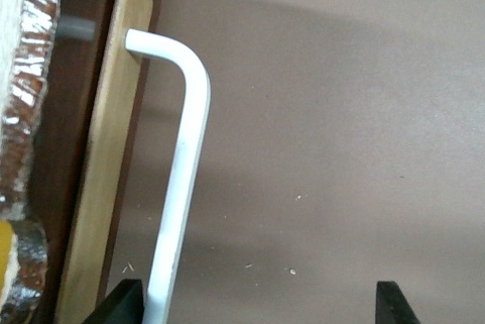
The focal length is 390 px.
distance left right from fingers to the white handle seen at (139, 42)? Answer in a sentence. The side-to-side move that centers the gripper on the white handle seen at (139, 42) is 4 centimetres left.
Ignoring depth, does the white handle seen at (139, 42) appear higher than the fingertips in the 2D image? Yes.
